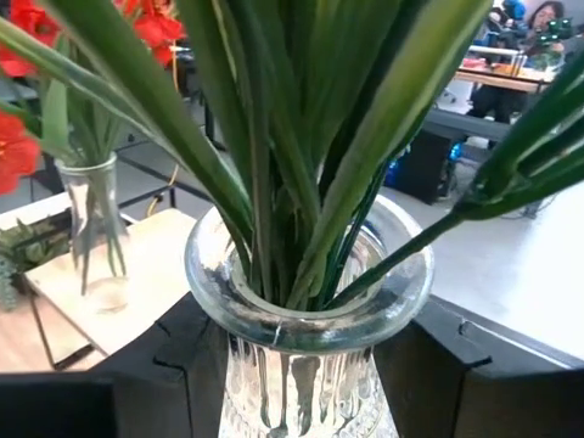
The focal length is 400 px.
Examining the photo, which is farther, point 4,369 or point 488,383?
point 4,369

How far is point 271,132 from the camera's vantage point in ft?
0.205

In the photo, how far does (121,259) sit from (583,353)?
2.025 m

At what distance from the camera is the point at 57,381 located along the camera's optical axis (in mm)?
34

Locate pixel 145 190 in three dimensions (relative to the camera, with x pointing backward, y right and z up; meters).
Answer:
(-2.650, -1.007, 0.197)

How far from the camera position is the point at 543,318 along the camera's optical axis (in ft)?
6.273

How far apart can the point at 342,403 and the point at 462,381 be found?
4.1cm

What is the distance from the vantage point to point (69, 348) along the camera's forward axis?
49.3 cm

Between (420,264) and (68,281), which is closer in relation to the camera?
(420,264)

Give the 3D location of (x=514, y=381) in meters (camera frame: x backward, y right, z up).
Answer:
(-0.052, 0.028, -0.021)

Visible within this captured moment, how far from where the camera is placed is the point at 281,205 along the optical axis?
7.2cm

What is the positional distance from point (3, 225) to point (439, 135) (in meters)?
2.574

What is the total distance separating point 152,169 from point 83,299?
2752mm

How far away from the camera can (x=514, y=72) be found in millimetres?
2866

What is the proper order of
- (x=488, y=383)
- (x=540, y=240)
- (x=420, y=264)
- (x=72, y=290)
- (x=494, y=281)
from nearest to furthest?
(x=488, y=383)
(x=420, y=264)
(x=72, y=290)
(x=494, y=281)
(x=540, y=240)

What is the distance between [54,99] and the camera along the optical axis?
0.229 meters

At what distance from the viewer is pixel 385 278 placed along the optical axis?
0.082 metres
